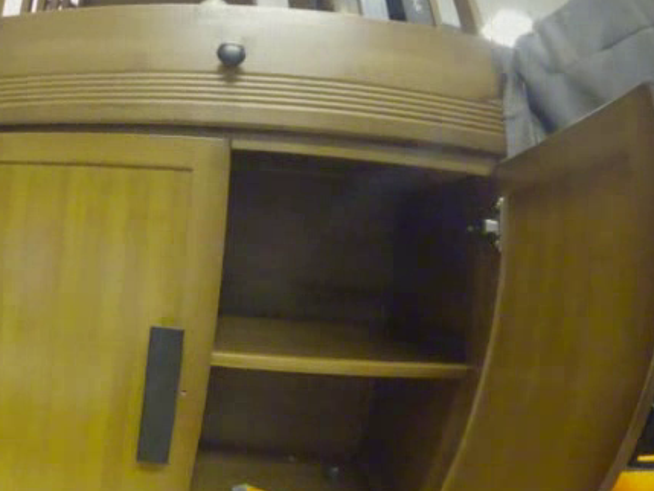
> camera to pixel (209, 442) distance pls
796 millimetres.
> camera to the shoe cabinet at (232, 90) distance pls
454 millimetres.
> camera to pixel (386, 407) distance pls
764 millimetres.
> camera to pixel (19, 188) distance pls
404 millimetres.
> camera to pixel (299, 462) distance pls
795 millimetres.
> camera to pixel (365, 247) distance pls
869 millimetres.
